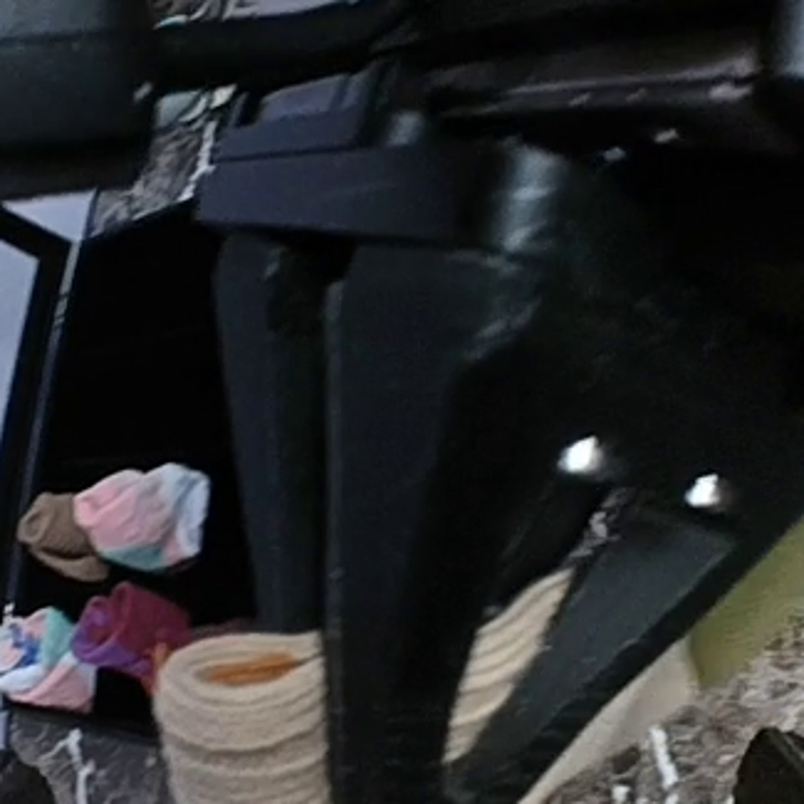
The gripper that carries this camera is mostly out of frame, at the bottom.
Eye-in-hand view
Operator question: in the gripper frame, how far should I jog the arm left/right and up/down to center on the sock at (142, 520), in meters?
It's 0.136 meters left and 0.184 meters down.

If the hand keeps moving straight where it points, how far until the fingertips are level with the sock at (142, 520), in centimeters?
31.5 centimeters ahead.

